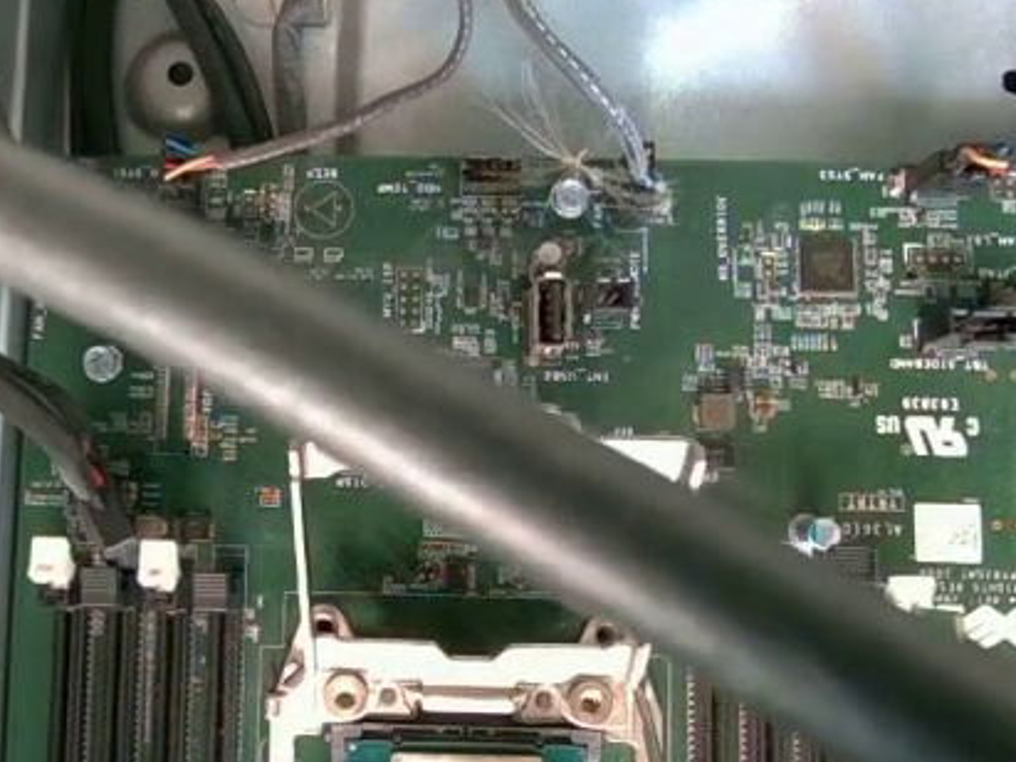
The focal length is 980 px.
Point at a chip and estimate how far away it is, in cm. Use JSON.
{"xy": [826, 258], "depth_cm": 19.5}
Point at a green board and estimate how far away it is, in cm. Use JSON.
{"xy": [784, 322], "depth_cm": 19.4}
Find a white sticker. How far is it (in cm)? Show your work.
Location: (948, 530)
Edge pixels: (915, 534), (982, 534)
Size in the image = 982 − 915 = 67 px
Actual size ≈ 1.3 cm
Distance from the camera = focal length × actual size ÷ size in the image = 980 × 1.3 ÷ 67 = 19.0 cm
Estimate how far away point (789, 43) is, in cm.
21.4
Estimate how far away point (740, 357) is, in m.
0.19
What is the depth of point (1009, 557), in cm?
18.8
